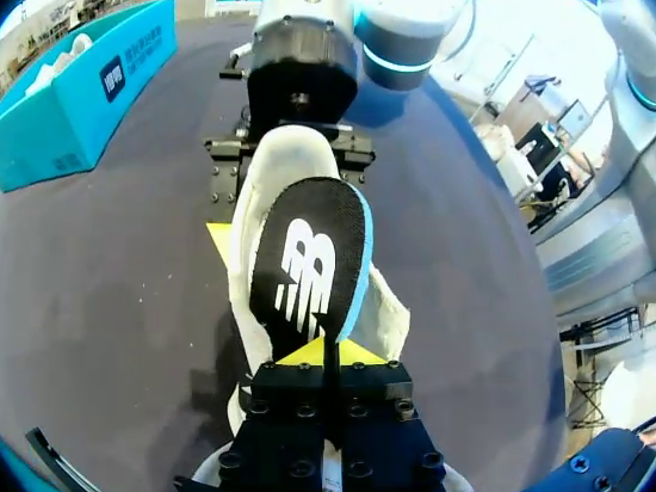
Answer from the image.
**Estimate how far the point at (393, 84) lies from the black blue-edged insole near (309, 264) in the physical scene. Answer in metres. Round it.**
Around 0.30 m, point to point.

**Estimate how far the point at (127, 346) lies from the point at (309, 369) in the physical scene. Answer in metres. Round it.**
Around 0.18 m, point to point.

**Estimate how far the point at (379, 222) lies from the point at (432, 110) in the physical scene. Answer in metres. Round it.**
Around 0.32 m, point to point.

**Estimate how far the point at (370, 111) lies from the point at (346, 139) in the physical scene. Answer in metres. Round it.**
Around 0.22 m, point to point.

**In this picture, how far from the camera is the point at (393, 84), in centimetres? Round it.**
Its depth is about 29 cm.

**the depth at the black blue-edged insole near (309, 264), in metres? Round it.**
Around 0.12 m.

